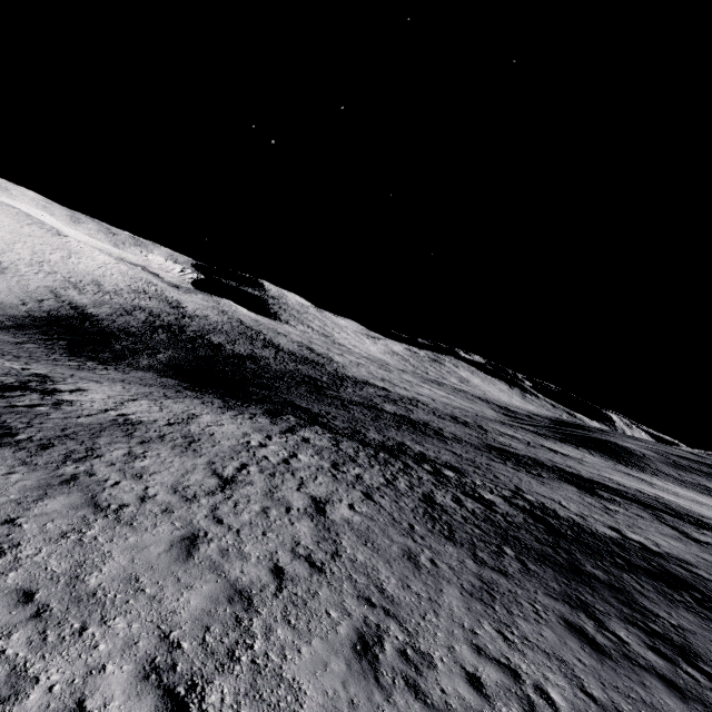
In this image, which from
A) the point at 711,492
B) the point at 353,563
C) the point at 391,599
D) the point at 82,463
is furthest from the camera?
the point at 711,492

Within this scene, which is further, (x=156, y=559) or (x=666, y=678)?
(x=666, y=678)

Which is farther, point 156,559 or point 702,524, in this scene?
point 702,524

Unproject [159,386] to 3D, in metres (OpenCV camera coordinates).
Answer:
(-17.79, 2.77, 32.25)

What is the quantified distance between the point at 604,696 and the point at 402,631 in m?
3.90

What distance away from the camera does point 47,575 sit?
5672mm

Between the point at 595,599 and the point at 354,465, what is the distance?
10.8 m

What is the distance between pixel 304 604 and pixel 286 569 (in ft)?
3.69

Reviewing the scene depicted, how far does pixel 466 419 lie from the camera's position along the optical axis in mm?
57750

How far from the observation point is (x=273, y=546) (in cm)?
856

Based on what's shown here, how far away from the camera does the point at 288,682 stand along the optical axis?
5098mm

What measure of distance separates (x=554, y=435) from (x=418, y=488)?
65.2 metres

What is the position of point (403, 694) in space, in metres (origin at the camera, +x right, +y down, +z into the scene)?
(0.73, 5.20, 5.47)

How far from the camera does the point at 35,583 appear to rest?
5.45 metres

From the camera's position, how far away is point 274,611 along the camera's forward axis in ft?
21.1

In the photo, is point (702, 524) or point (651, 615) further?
point (702, 524)

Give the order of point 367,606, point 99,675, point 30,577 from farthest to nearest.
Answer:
1. point 367,606
2. point 30,577
3. point 99,675

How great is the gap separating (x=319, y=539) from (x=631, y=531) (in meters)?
17.2

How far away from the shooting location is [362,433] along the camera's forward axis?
28531 mm

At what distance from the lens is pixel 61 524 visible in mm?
7066

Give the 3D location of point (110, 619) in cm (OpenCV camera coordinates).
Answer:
(-361, 387, 524)

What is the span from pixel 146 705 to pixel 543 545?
13.6 meters

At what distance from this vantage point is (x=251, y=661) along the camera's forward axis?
17.3ft
